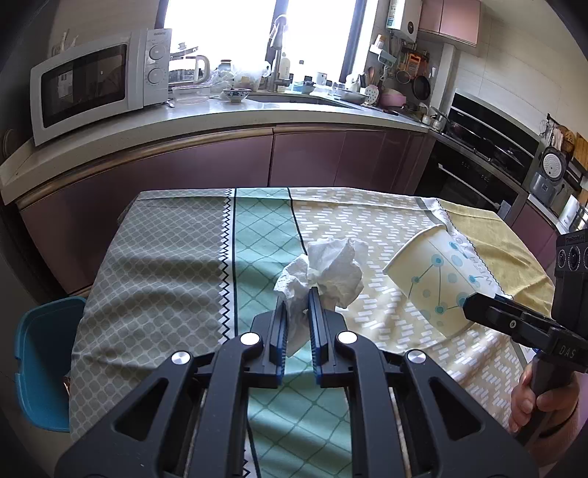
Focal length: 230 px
Prompt: Which one's further back, the tablecloth at pixel x=154, y=257 or the crumpled tissue at pixel x=327, y=270? Tell me briefly.
Response: The tablecloth is further.

Prompt: Which one's further back, the spot at x=237, y=88 or the spot at x=296, y=119? Tell me briefly.
Response: The spot at x=237, y=88 is further.

Prompt: Which one's further back, the spot at x=398, y=373 or the spot at x=111, y=217? Tell me briefly.
Response: The spot at x=111, y=217 is further.

Prompt: Which one's further back, the spot at x=253, y=347 or the spot at x=349, y=184? Tell me briefly.
Response: The spot at x=349, y=184 is further.

Prompt: Where along the depth axis is the spot at x=303, y=87, counting from the camera? Tell me briefly.
Response: Looks like 1078 millimeters.

Prompt: how far the crumpled tissue at pixel x=327, y=270 from the spot at x=253, y=347
Tell me briefly.
Response: I'd say 64 millimeters.

Prompt: Can you estimate how far the spot at x=398, y=373 is from the tablecloth at pixel x=154, y=257? Tell me briefly.
Response: I'd say 242 millimeters.

